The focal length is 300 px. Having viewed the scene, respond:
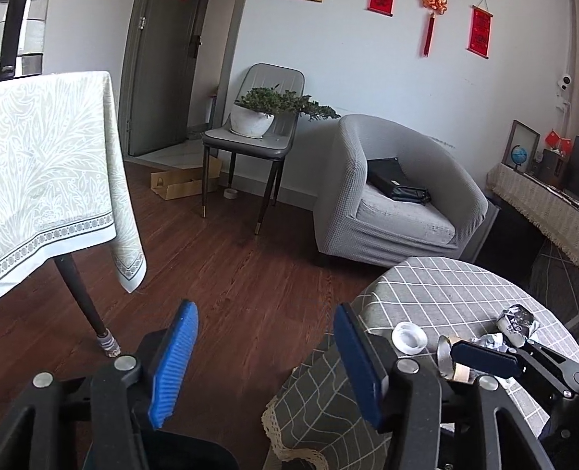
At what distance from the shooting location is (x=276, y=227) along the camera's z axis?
61.54 inches

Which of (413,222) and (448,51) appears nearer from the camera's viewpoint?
(413,222)

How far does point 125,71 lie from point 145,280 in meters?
1.674

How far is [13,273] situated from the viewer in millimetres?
276

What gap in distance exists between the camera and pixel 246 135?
4.571 feet

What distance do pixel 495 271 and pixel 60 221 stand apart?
1.987m

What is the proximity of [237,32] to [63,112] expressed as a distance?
5.085 ft

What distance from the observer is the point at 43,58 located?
3.188 ft

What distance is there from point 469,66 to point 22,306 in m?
2.385

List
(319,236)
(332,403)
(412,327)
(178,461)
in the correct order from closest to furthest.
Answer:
(332,403)
(412,327)
(178,461)
(319,236)

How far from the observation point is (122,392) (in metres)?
0.065

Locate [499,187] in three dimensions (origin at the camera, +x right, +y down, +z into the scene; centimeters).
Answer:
(126.6, -27.3, 142.7)

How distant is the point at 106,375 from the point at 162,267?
43.23 inches

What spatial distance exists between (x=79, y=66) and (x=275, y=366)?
1.955m

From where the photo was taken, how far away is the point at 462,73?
4.289ft

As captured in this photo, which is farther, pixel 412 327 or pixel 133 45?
pixel 133 45

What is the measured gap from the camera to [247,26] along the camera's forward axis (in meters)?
1.422

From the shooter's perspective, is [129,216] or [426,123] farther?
[426,123]

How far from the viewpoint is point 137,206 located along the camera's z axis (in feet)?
4.685

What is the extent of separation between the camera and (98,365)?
2.074ft

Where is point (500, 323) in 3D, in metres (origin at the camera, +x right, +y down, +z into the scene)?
(0.285, 0.117, 0.308)

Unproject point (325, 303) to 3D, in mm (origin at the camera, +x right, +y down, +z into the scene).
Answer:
(139, 263, 1118)

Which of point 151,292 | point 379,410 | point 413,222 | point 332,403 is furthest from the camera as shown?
point 413,222
